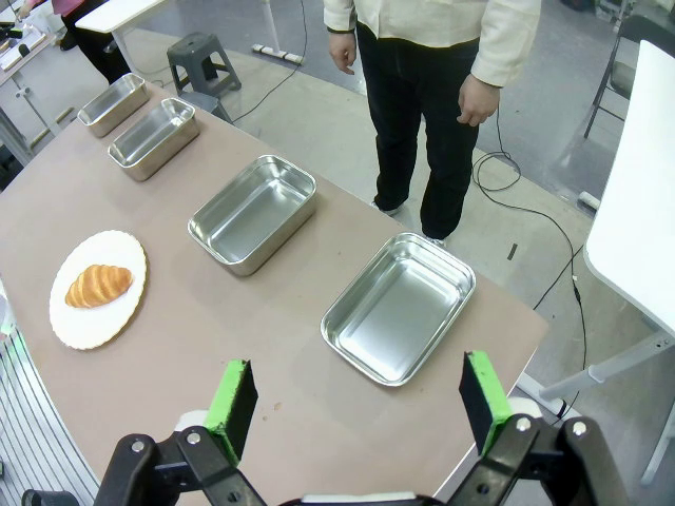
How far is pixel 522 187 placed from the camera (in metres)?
1.659

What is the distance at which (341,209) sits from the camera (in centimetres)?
59.0

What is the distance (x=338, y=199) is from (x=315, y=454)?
378 millimetres

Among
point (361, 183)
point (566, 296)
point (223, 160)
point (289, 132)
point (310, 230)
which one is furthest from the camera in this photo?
point (289, 132)

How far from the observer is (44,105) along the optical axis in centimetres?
263.9

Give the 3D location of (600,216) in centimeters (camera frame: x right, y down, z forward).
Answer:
(45.0, -7.5, 54.3)

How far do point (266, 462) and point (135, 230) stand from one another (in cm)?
45.4

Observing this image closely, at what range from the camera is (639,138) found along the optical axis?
0.623 metres

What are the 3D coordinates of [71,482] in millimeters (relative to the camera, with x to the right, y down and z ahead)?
(-412, 342, 410)

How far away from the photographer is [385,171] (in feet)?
4.638

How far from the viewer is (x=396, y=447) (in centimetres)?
41.7

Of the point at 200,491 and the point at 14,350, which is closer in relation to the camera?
the point at 200,491

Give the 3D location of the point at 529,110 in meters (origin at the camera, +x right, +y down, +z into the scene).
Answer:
(1.130, -0.887, 1.933)

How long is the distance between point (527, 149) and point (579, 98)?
0.751 m

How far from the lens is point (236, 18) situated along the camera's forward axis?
9.385 feet

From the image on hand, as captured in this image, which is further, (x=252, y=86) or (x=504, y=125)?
(x=252, y=86)

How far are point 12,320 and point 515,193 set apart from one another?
6.222ft

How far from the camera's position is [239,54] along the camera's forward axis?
99.15 inches

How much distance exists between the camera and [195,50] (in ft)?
5.994

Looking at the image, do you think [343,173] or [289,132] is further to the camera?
[289,132]

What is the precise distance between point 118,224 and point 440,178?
3.126 feet

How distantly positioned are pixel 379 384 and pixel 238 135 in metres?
0.526

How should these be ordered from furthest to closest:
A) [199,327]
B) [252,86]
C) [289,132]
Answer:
1. [252,86]
2. [289,132]
3. [199,327]
